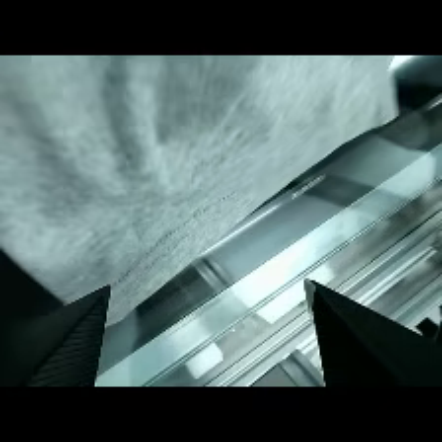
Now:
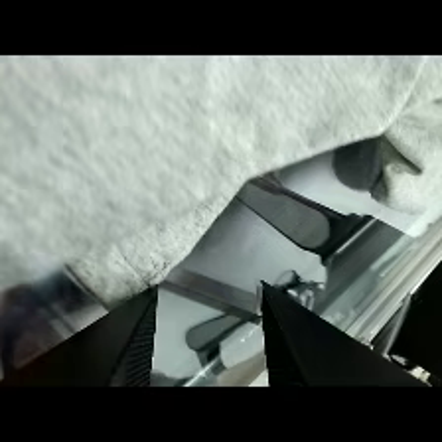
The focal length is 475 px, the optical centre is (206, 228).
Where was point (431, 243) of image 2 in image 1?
out of view
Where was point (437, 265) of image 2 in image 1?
out of view
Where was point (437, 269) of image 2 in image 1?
out of view
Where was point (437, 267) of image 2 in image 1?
out of view
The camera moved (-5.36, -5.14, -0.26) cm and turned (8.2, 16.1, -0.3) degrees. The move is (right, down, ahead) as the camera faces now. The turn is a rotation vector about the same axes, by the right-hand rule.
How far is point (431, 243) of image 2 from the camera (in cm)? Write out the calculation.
Match in image 1: out of view, so can't triangulate
Estimated depth ≈ 54.8 cm
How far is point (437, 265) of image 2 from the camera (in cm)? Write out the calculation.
Match in image 1: out of view, so can't triangulate
Estimated depth ≈ 53.8 cm
